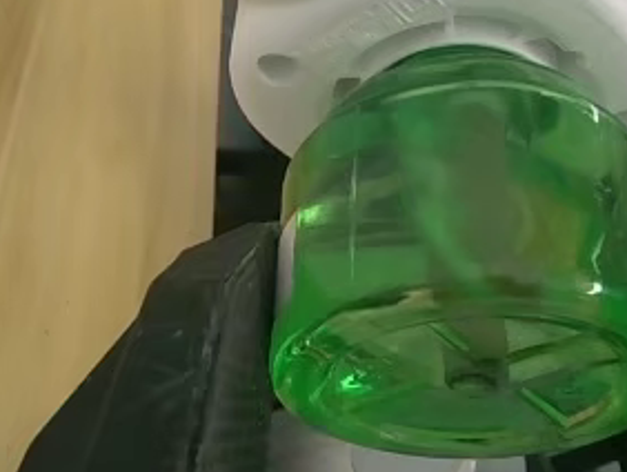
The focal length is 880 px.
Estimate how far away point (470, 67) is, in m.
0.095
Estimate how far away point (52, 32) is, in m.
0.455
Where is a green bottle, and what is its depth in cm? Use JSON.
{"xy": [479, 308], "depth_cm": 8.1}
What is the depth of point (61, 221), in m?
0.386
